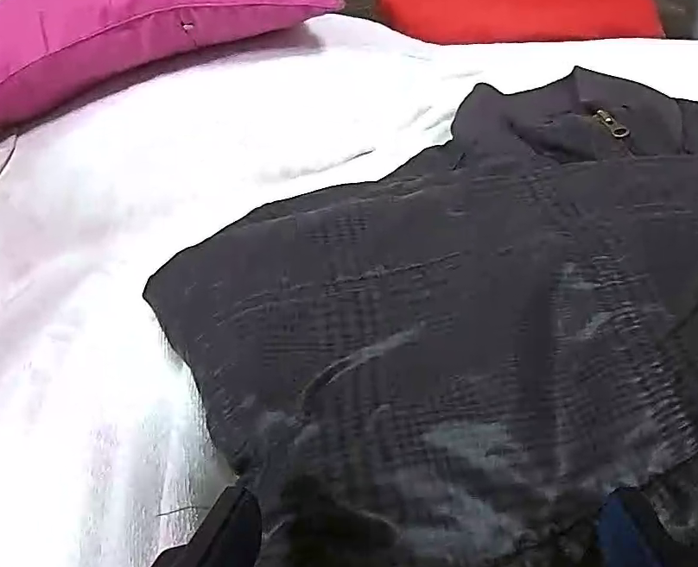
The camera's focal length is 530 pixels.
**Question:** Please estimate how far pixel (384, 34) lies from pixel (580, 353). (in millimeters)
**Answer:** 431

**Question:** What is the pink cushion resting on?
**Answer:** The white sheet

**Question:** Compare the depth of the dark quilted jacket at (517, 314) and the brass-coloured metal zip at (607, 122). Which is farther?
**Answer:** brass-coloured metal zip

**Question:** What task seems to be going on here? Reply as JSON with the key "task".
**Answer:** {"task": "handling or folding a dark garment laid out on a white surface"}

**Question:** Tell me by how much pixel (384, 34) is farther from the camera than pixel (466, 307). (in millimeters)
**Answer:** 313

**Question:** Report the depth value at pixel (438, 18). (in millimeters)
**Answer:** 588

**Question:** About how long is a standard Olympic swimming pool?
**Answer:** A standard Olympic swimming pool is 50 metres long.

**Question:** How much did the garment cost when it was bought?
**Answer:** The photo can't tell us what the garment cost.

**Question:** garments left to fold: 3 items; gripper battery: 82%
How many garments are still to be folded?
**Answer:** 3 items

